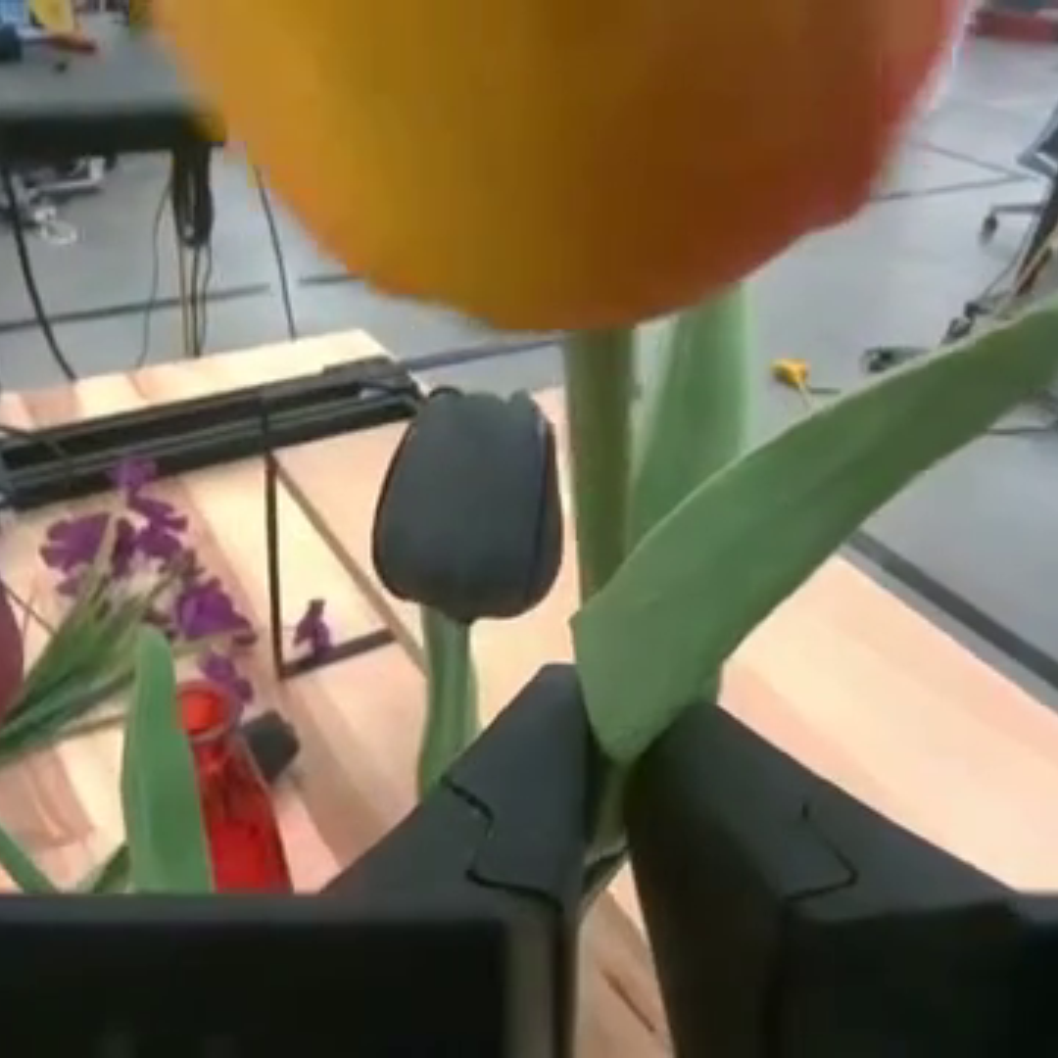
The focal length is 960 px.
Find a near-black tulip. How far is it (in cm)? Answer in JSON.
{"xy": [471, 504], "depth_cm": 17.9}
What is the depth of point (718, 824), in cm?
7.1
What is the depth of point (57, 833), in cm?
45.1
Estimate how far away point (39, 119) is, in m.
0.99
